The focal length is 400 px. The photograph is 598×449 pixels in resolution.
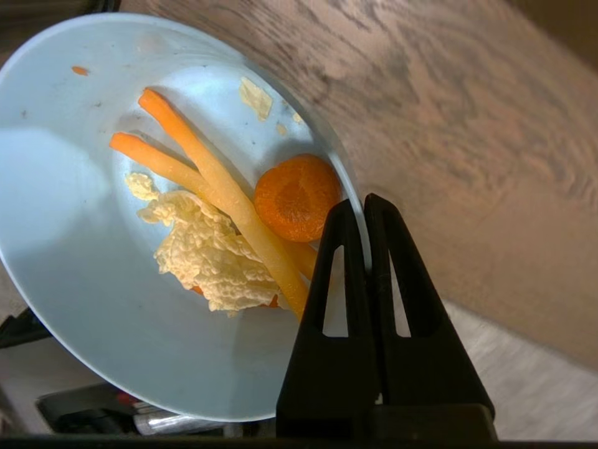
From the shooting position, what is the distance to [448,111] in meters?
0.569

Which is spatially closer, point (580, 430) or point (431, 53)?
point (431, 53)

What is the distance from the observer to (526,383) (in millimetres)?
892

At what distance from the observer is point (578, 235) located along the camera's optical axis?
67.3 centimetres

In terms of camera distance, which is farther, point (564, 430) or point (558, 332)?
point (564, 430)

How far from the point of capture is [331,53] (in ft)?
1.752

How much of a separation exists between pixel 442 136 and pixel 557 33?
197 millimetres

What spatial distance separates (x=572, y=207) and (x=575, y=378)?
491 millimetres

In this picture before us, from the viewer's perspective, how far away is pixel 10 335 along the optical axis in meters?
0.513

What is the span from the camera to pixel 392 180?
63.0 centimetres

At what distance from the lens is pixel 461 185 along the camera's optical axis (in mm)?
629

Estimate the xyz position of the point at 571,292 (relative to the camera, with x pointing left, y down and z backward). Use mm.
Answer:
(-536, 135, -744)

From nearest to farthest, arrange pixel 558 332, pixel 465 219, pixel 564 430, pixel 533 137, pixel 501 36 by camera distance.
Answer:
1. pixel 501 36
2. pixel 533 137
3. pixel 465 219
4. pixel 558 332
5. pixel 564 430

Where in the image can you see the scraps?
[222, 206]

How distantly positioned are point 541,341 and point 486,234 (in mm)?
333

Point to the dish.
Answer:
(54, 188)

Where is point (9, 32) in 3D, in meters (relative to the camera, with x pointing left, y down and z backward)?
(0.265, -0.177, -0.387)

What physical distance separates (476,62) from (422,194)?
211mm

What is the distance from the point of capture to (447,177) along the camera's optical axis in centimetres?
62.3
